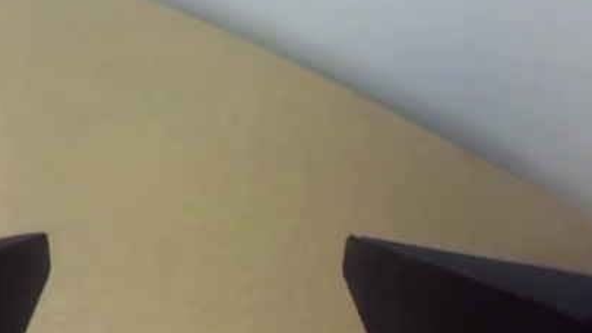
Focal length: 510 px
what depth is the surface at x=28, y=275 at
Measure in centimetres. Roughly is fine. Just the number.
9
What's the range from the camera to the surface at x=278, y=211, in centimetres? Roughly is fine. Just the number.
39
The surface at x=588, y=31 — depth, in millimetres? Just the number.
682
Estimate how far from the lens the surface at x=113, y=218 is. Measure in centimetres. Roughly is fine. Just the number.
31
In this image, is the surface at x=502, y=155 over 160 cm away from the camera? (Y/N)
N.
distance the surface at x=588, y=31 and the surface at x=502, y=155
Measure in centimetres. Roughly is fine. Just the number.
27
